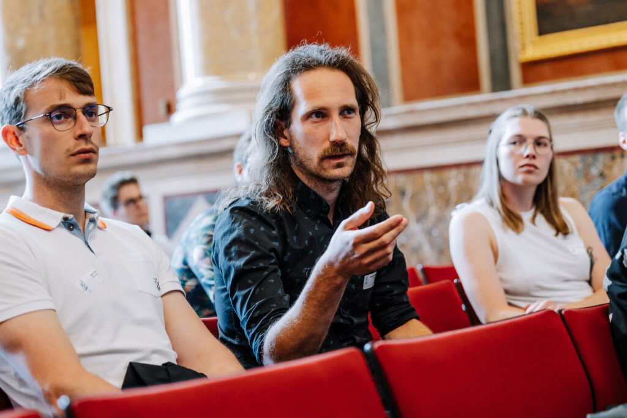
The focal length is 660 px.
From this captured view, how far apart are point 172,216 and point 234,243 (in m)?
3.16

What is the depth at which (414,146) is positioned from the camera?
4.14 metres

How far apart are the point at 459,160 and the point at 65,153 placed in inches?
111

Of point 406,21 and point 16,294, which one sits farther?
point 406,21

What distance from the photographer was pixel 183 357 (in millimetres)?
1690

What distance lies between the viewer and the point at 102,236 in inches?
67.9

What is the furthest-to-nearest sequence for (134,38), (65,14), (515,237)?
(134,38), (65,14), (515,237)

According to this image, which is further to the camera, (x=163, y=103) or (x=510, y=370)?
(x=163, y=103)

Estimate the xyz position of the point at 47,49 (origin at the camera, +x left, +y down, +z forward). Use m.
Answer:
(2.12, -1.27, 5.24)

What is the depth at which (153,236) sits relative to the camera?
4.31m

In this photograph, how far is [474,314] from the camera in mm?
2494

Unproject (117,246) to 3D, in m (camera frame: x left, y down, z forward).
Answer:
(0.51, 0.10, 1.72)

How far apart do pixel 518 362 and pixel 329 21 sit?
5045mm

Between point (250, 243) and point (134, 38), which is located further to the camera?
point (134, 38)

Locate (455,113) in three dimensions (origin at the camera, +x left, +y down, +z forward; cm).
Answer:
(-86, -58, 401)

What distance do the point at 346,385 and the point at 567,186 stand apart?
301 cm

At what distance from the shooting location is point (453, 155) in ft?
13.3

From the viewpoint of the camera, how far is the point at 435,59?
5.63 metres

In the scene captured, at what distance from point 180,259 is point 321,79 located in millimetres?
983

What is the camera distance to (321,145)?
1773 millimetres

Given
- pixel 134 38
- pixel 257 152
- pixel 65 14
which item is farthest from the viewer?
pixel 134 38

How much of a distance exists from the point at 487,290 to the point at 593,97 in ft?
6.49

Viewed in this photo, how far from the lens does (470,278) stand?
2322 millimetres
